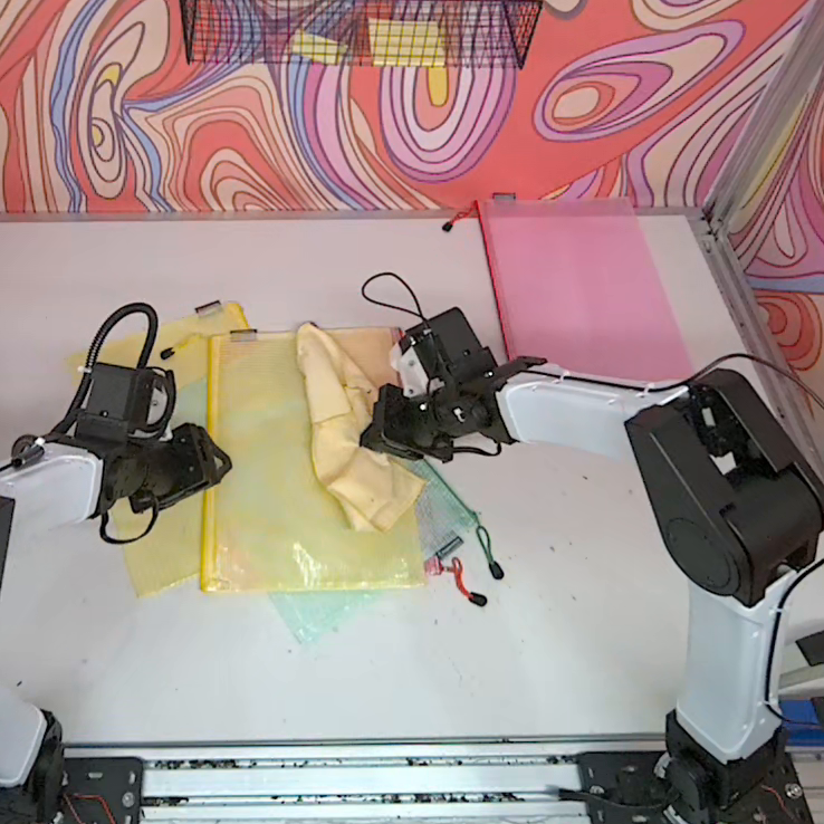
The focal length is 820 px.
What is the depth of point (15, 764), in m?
0.621
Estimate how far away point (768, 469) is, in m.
0.541
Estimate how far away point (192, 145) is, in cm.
117.5
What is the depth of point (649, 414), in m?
0.557
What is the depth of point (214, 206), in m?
1.260
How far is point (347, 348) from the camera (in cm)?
106.0
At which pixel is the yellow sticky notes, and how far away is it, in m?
(421, 46), 0.846 m
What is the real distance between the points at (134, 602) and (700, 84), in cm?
97.2
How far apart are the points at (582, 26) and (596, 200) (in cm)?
31.6
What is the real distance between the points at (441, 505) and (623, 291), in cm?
43.1
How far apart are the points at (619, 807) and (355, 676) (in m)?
0.260
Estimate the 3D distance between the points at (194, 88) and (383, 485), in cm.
57.8
